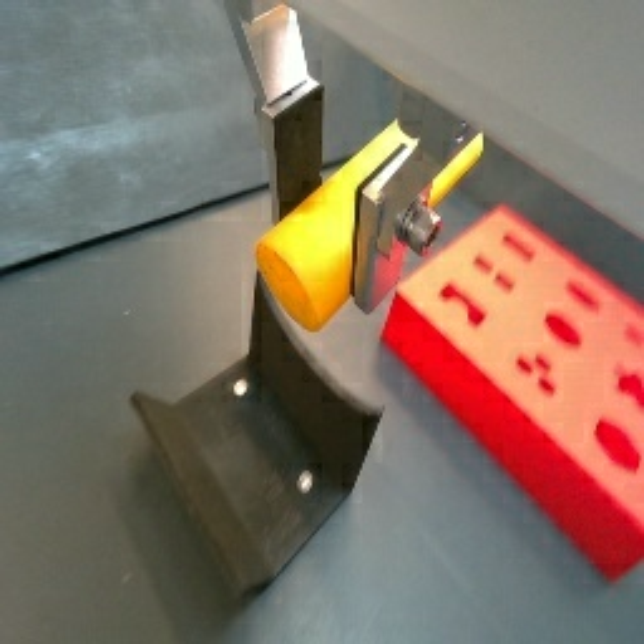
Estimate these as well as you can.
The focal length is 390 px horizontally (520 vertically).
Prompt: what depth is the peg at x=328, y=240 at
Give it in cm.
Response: About 13.2 centimeters.

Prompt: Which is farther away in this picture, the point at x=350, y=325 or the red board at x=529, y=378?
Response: I'd go with the point at x=350, y=325.

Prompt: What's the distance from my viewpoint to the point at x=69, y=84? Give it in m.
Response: Roughly 0.368 meters.

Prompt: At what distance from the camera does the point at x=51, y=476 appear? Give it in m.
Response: I'd say 0.251 meters.

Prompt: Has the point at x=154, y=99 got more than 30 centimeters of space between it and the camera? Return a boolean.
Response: True

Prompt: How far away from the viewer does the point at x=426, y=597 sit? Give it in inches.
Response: 10.1 inches, roughly.

